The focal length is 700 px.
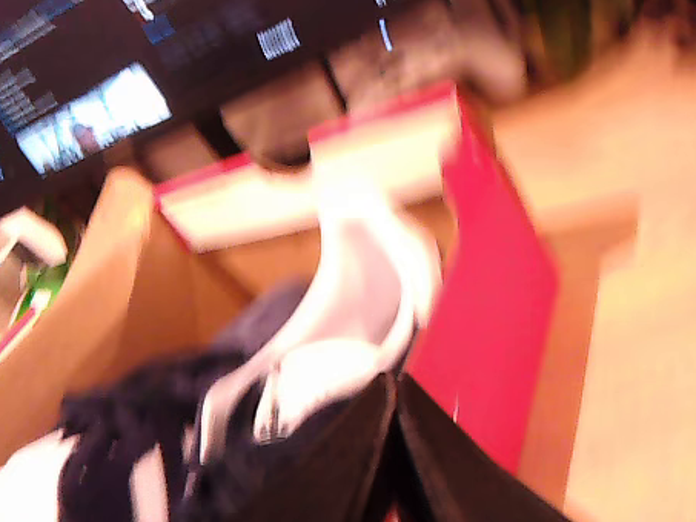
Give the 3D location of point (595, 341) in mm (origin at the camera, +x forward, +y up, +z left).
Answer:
(304, -36, -109)

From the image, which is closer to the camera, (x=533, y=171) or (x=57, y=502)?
(x=57, y=502)

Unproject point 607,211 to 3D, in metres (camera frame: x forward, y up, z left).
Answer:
(0.368, 0.027, -0.139)

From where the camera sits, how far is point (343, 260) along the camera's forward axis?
0.297 m

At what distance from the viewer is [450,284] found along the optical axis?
24.8 centimetres

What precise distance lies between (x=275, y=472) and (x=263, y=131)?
20.24 inches

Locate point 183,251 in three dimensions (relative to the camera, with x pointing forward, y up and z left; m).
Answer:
(0.425, 0.006, 0.098)

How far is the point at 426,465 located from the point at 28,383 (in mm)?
285

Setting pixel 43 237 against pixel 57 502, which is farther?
pixel 43 237

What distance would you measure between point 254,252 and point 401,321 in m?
0.170

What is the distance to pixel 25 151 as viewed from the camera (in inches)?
22.77

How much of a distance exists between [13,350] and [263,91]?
0.791 ft

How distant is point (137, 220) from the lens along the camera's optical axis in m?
0.402

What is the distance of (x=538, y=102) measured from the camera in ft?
1.680

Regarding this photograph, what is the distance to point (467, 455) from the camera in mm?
97

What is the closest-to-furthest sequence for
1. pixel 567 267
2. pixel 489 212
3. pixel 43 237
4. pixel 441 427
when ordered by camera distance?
pixel 441 427 < pixel 489 212 < pixel 567 267 < pixel 43 237

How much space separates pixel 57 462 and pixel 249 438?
0.086 m

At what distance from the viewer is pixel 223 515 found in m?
0.224

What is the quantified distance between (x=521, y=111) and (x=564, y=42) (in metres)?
0.063

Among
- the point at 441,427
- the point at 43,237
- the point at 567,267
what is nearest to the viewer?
the point at 441,427

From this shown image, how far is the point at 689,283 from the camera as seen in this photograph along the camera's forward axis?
30.1cm

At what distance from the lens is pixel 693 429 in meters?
0.248
